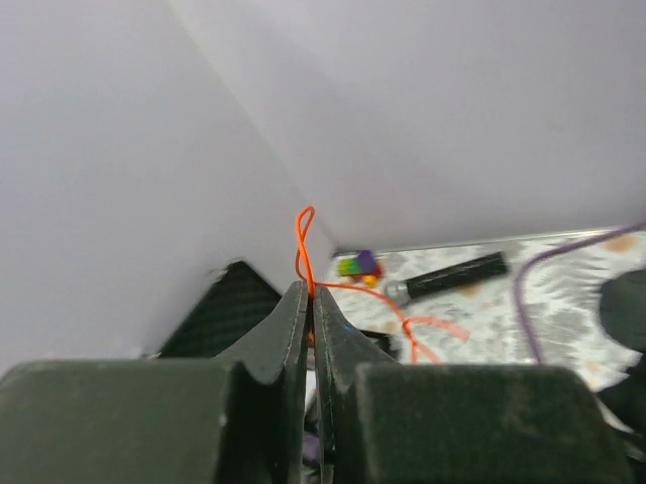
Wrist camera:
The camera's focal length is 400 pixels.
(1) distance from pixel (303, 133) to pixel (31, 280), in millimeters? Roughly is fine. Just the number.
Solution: 541
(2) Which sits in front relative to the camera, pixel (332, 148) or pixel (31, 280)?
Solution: pixel (31, 280)
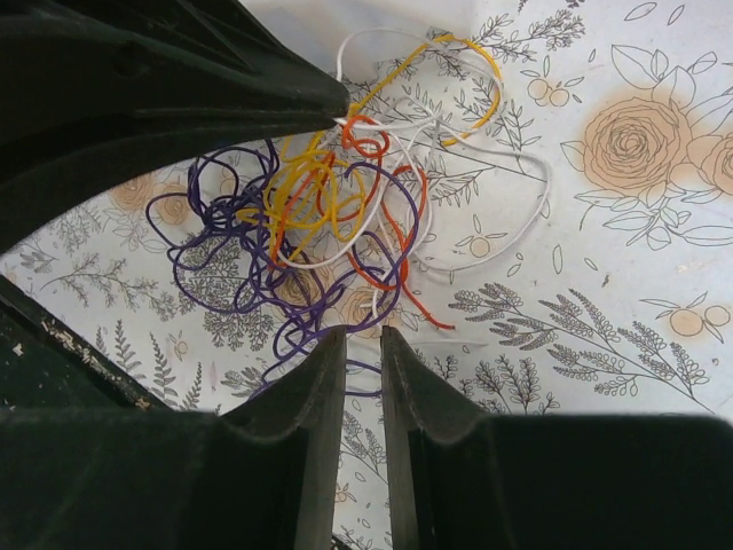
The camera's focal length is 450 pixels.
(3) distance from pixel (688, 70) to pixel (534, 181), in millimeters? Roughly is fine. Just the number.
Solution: 73
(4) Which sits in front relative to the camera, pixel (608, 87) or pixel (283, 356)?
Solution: pixel (608, 87)
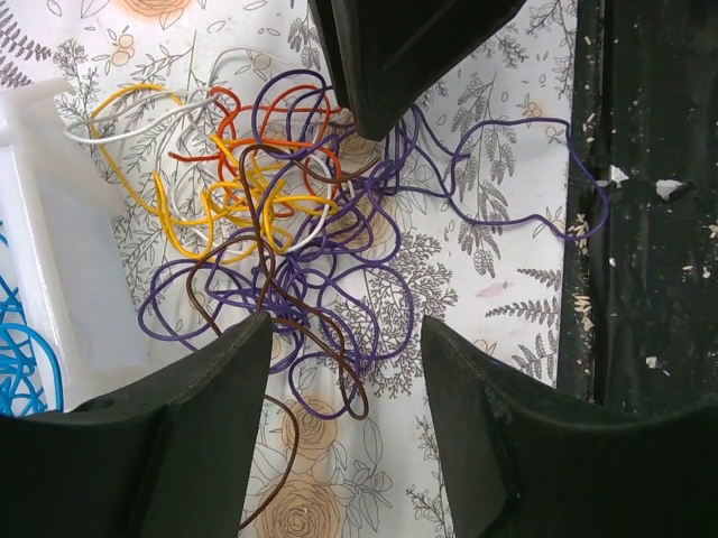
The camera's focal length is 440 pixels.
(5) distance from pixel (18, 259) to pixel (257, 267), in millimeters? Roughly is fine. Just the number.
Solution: 98
